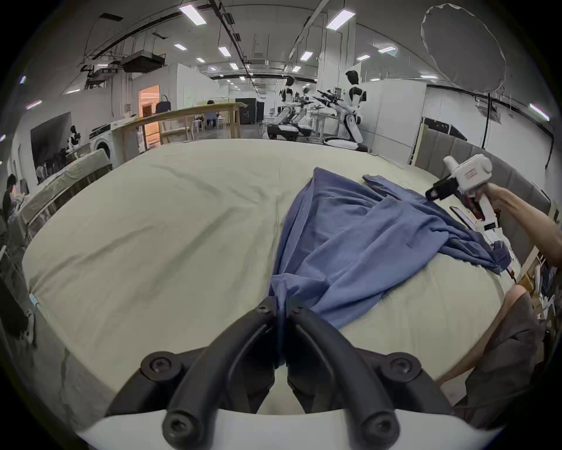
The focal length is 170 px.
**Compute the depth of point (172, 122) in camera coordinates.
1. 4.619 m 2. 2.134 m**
1

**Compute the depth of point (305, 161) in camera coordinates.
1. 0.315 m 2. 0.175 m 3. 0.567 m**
3

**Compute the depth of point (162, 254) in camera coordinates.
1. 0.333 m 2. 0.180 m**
2

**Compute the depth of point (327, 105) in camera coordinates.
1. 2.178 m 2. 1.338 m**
1

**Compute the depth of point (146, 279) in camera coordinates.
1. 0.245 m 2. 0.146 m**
2

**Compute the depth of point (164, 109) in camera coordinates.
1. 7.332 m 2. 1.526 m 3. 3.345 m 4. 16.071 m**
2

